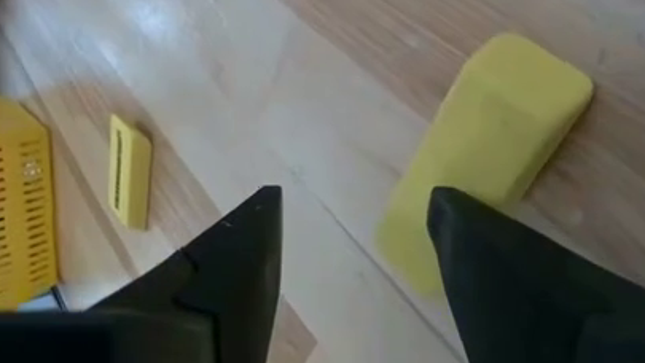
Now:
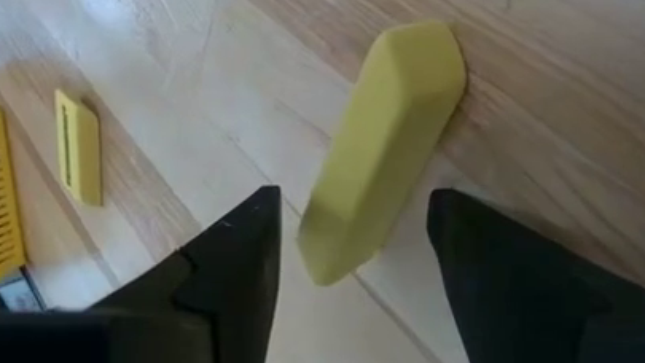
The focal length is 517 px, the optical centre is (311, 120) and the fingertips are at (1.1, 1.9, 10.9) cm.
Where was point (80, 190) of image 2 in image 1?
[128, 213]
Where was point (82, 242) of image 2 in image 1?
[120, 265]
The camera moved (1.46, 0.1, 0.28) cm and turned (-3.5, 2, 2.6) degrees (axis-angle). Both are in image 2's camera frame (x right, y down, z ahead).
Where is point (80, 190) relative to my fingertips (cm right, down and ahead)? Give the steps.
In image 1: (128, 213)
Lens distortion: small
Without the rotation = (128, 213) rotated by (3.5, -2, -2.6) degrees = (113, 190)
Parallax in x = 113 − 80 = 33 px
Pixels from centre = 113 − 311 = -198 px
Depth = (focal length × move right − pixels from centre × move ahead) ÷ parallax = (517 × 1.46 − (-198) × 0.28) ÷ 33 = (754.82 − (-55.44)) ÷ 33 = 810.26 ÷ 33 = 24.6 cm
Right of the camera = (x − centre x) × depth ÷ focal length = (80 − 311) × 24.6 ÷ 517 = -11.0 cm
Down from the camera = (y − centre y) × depth ÷ focal length = (190 − 120) × 24.6 ÷ 517 = 3.3 cm
From the fingertips = (right, down, depth) − fingertips = (-11.0, 3.3, 24.6) − (1.1, 1.9, 10.9) = (-12.1, 1.4, 13.7) cm
Would the fingertips close on that exact spot? no
